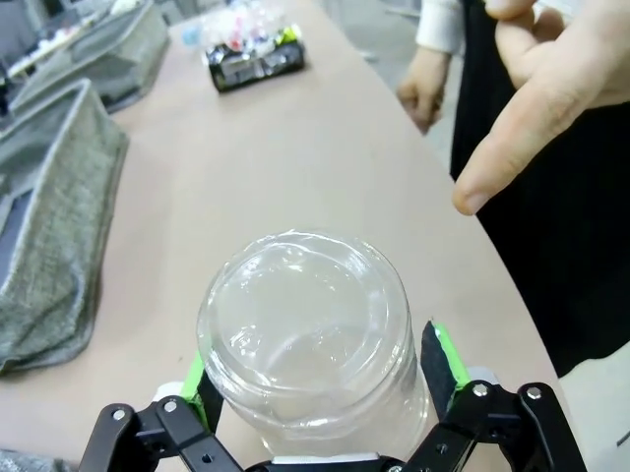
### Work out how far point <159, 195> is from the camera's viewpoint. Reply in plain English.
I'd say 301 mm.

### Of point <127, 108> and point <30, 431>, which sits deeper in the scene? Reply in plain English.
I'd go with point <127, 108>.

### Is point <593, 379> more distant from the camera than 360 mm? (Y/N)
Y

### Point <105, 119> or point <515, 400>, farther from camera? Reply in plain English.
It's point <105, 119>.

### Need depth of point <212, 91> from the camera. Reply in plain English.
Around 412 mm.

### Judging from the image, how far is point <127, 108> from point <593, 379>? Reply in plain English.
Looks like 1465 mm.

### need distance point <212, 91> to point <105, 119>
Reply in plain English.
Best guess: 148 mm.

